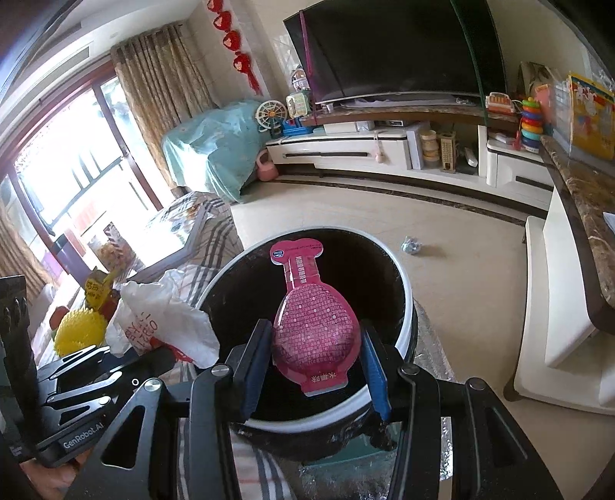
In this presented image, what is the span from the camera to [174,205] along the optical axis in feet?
2.038

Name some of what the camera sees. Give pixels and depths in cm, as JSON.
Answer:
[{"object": "bin", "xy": [408, 308], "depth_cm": 14.9}, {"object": "pink pouch", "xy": [313, 323], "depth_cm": 11.1}]

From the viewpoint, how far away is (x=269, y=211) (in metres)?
1.485

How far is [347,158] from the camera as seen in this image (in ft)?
4.310

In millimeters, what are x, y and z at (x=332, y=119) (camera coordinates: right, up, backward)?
(120, 855, -1213)

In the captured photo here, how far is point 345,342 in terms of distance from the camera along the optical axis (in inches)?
4.12

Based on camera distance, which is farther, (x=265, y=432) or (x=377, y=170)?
(x=377, y=170)

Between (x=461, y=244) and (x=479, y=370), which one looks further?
(x=461, y=244)

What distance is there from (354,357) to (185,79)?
2997 mm

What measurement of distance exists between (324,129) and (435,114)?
0.737 metres

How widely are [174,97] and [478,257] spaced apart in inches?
115.29

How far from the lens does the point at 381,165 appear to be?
3.927ft

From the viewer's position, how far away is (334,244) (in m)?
0.246

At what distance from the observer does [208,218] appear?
46.4 cm

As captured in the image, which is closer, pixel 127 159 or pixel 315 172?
pixel 315 172

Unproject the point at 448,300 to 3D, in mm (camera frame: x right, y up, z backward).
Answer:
(431, -116, -656)

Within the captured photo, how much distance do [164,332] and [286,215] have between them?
128.6cm

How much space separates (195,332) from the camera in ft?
0.472
